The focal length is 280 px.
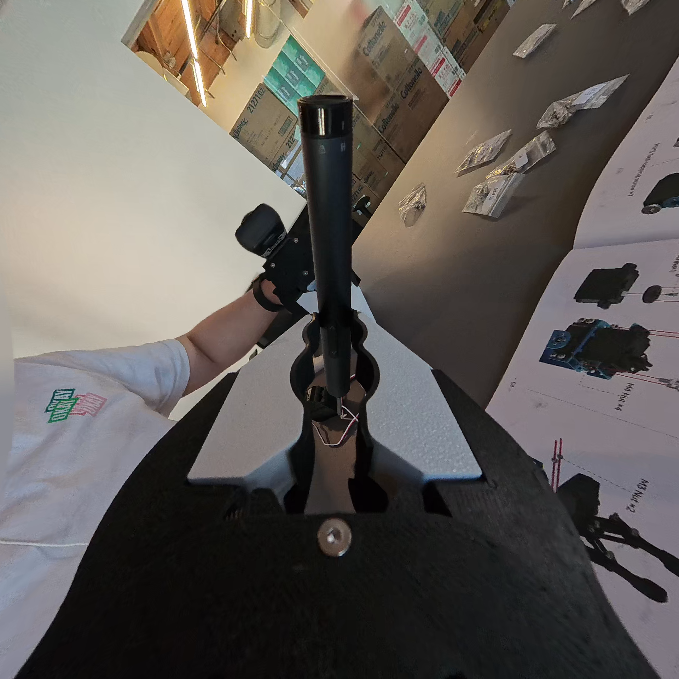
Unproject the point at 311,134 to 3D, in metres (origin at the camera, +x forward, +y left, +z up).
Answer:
(0.085, 0.008, 0.061)

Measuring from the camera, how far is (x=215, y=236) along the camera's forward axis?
7.345 ft

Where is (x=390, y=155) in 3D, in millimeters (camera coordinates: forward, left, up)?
(2605, -464, 1683)

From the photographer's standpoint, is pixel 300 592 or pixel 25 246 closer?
pixel 300 592

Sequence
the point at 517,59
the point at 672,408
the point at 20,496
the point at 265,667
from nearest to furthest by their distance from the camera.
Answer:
1. the point at 265,667
2. the point at 672,408
3. the point at 20,496
4. the point at 517,59

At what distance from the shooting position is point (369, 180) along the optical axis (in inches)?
102.58

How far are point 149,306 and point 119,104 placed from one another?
1.32m

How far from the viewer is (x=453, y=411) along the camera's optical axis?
80 millimetres

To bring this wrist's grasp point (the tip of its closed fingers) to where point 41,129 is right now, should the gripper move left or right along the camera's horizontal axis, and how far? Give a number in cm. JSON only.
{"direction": "left", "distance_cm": 184.4}

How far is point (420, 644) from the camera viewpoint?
3.9 centimetres

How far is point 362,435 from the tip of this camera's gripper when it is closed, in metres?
0.09

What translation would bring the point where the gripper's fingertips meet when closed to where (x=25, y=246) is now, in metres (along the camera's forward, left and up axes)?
(1.738, 2.082, 0.603)

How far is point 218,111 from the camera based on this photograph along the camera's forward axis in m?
4.91

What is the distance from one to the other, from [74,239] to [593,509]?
277.8 centimetres

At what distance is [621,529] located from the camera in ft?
0.39

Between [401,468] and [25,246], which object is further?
[25,246]

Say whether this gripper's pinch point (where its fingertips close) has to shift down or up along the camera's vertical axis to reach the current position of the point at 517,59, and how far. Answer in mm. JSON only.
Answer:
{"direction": "up", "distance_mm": 393}

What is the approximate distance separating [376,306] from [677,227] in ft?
0.85

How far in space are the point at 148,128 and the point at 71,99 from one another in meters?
0.41

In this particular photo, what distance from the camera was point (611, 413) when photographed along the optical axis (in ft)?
0.45

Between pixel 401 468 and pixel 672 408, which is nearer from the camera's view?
pixel 401 468

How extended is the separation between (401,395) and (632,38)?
1.346ft

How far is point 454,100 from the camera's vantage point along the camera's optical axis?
533 mm

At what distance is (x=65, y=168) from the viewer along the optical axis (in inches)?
72.85

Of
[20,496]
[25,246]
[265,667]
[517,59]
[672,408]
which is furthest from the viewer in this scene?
[25,246]

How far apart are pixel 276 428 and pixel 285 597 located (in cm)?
3.6

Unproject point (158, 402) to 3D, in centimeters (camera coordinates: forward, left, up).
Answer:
(42.2, 26.7, -9.3)
